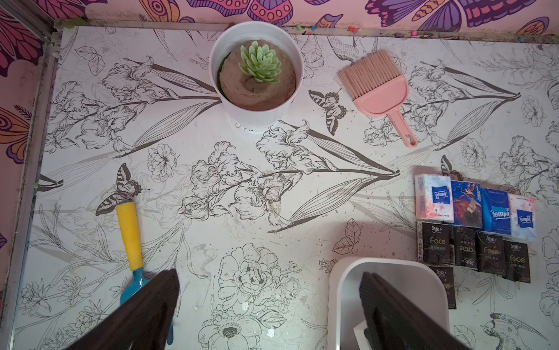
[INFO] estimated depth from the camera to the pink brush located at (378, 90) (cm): 39.3
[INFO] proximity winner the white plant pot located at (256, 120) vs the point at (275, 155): white plant pot located at (256, 120)
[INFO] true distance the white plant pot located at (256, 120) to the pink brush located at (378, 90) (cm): 26.7
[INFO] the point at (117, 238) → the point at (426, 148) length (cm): 58.4
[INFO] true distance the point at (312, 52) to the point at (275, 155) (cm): 21.9
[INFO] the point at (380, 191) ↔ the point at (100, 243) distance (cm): 49.4
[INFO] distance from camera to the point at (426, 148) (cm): 38.9
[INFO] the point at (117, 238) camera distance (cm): 32.6
